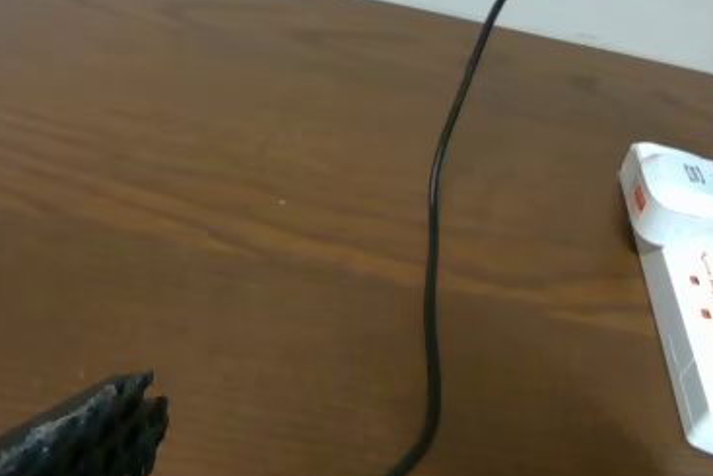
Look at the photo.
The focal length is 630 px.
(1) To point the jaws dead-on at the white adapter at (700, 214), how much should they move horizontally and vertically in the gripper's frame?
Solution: It's 123 millimetres right and 66 millimetres down.
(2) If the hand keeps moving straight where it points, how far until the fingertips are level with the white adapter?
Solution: 210 millimetres from the fingertips.
